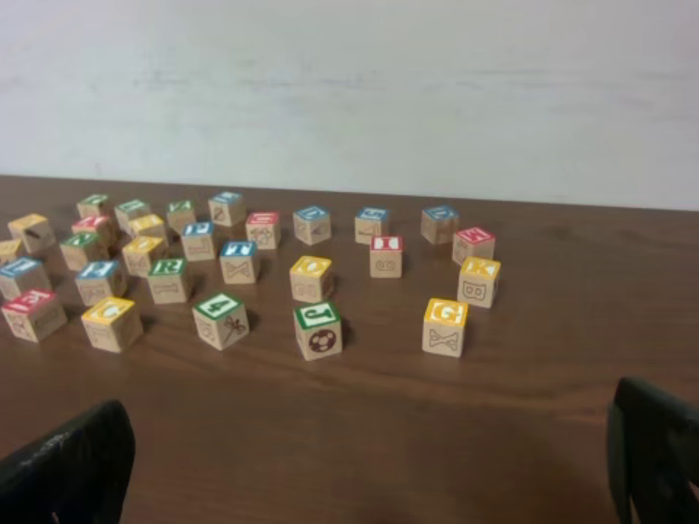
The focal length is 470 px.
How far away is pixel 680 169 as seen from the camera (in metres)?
0.534

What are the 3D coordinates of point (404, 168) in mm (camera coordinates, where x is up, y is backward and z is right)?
(121, -607, 70)

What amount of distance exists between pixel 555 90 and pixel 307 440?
0.458m

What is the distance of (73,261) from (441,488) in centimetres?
41.4

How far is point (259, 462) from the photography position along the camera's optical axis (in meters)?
0.285

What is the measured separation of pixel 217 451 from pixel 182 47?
50.6 cm

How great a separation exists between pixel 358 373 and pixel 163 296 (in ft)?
0.652

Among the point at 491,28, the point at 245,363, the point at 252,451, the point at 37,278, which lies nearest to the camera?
the point at 252,451

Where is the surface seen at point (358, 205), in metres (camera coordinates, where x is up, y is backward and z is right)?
(0.071, -0.598, 0.012)

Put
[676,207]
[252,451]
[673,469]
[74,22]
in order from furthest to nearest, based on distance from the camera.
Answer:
[74,22]
[676,207]
[252,451]
[673,469]

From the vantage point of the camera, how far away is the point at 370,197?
0.621 metres

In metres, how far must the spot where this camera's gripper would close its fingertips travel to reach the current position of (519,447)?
0.229

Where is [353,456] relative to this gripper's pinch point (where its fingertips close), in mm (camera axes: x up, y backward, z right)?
(-83, -191, 1)

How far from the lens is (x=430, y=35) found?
0.522 metres

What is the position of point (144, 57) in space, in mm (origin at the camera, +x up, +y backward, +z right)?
(264, -609, -264)

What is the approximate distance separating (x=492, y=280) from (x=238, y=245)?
0.781ft

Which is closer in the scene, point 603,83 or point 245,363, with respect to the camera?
point 245,363

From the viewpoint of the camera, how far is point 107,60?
623 mm

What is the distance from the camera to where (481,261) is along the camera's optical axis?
0.413 m

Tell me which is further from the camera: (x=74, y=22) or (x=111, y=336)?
(x=74, y=22)

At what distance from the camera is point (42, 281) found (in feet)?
1.473

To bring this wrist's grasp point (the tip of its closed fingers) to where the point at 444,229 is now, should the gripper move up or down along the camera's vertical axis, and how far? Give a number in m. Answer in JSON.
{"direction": "up", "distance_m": 0.069}

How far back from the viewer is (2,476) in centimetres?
6.7

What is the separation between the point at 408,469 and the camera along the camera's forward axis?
0.905ft

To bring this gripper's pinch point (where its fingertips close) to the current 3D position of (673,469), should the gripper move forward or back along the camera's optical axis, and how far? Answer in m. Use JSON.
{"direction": "back", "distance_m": 0.020}

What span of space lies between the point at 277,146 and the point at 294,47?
127mm

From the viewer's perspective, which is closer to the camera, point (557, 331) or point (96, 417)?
point (96, 417)
